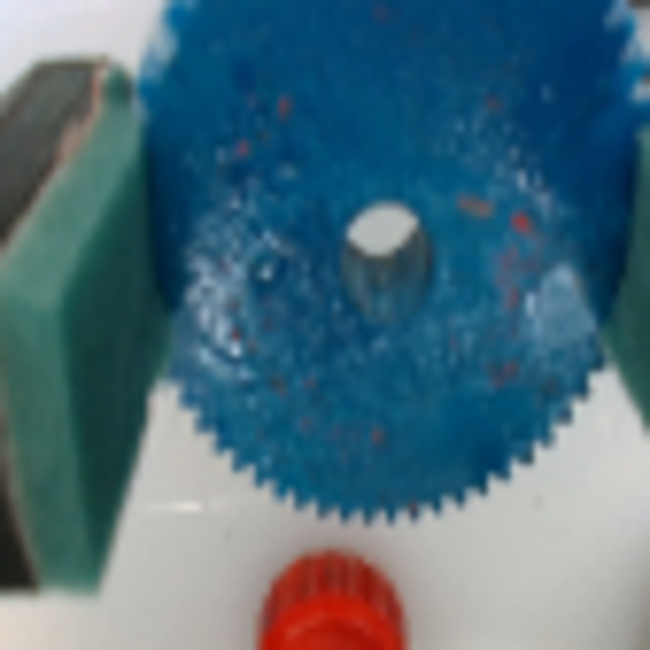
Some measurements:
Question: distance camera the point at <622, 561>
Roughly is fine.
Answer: 0.32 m

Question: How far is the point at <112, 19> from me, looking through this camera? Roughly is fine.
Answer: 0.25 m

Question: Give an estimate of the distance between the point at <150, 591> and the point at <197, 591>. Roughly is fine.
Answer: 0.03 m

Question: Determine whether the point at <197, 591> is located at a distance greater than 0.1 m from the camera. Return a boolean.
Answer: true

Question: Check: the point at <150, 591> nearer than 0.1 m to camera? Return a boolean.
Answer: false

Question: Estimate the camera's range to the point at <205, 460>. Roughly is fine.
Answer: 0.30 m

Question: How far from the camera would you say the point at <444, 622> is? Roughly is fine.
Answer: 0.33 m

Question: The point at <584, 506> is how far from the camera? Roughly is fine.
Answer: 0.31 m

